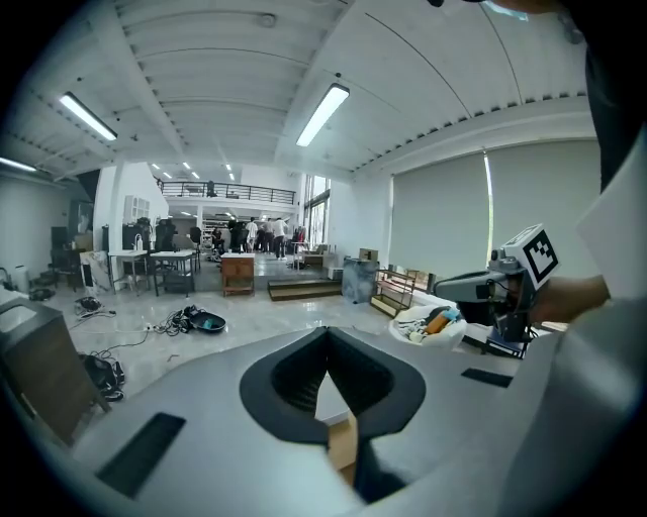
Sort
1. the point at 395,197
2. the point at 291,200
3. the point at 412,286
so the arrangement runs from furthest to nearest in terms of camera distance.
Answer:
the point at 291,200
the point at 395,197
the point at 412,286

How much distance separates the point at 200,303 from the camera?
2.125 meters

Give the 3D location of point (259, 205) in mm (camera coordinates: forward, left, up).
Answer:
(5257, 2384, 1801)

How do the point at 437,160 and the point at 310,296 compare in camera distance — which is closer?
the point at 437,160

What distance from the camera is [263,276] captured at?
318.6 cm

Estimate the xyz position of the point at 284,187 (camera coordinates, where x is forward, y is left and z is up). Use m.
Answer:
(5.616, 1.540, 2.630)

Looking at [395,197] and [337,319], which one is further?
[395,197]

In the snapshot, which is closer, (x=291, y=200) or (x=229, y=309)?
(x=229, y=309)

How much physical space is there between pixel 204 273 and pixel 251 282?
3.972 ft

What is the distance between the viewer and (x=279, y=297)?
2712 mm

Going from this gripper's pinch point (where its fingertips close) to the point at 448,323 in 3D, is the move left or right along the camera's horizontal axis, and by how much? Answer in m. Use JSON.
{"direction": "right", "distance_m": 1.375}

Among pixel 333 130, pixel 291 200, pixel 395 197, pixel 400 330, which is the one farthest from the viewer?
pixel 291 200

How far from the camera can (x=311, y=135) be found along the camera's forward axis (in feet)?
5.938

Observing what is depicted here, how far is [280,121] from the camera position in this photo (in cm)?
182.6

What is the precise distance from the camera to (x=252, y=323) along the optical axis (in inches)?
72.95

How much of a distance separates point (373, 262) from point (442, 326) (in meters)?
1.637

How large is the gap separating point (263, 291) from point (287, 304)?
2.743 ft

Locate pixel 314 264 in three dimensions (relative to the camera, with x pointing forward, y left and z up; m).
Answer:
(4.707, 0.277, -0.313)

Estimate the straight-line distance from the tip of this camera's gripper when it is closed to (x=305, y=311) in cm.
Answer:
246.6

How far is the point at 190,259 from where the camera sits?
2.411 metres

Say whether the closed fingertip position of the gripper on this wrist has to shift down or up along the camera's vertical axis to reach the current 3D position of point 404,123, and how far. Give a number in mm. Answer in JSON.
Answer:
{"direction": "up", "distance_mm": 1958}

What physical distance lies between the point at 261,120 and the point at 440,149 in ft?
9.122

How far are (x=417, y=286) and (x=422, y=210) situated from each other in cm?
137.9

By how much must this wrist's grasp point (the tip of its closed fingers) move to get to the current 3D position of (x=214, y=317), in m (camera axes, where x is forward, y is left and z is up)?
(1.554, 1.434, -0.782)

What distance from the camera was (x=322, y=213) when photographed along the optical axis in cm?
557.6

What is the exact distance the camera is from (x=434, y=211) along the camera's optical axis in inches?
84.05

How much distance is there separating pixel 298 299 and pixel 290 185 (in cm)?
458.7
